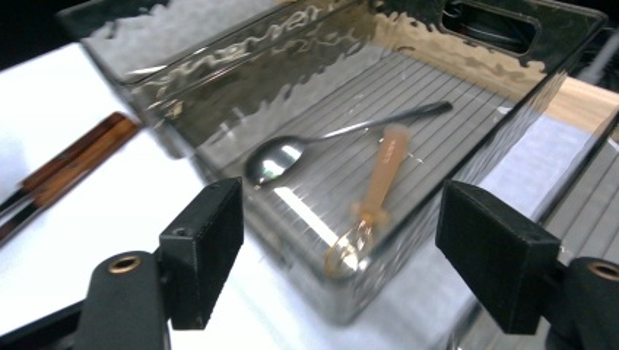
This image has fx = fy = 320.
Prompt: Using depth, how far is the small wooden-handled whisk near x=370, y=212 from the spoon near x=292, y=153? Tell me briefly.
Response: Around 7.4 centimetres, point to point.

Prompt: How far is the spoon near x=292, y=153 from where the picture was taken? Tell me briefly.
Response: Roughly 24.6 centimetres.

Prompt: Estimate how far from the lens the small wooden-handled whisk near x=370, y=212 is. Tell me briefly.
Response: Estimated at 21.7 centimetres.

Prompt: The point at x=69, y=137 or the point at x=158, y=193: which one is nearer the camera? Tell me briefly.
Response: Going with the point at x=158, y=193.

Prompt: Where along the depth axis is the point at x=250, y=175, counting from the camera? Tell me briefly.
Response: It's roughly 24.2 centimetres from the lens.

